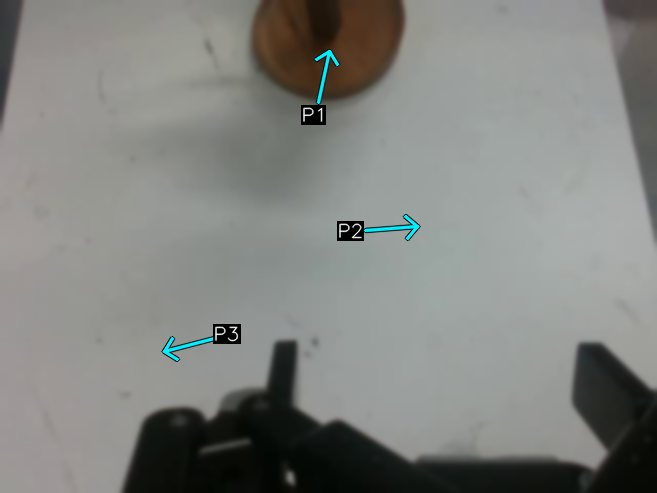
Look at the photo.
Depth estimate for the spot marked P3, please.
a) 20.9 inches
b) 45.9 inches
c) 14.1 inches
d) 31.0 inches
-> a
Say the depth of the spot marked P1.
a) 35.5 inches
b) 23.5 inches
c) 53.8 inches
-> b
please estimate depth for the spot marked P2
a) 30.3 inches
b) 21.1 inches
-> b
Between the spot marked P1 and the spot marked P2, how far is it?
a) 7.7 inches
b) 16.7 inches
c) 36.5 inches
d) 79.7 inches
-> a
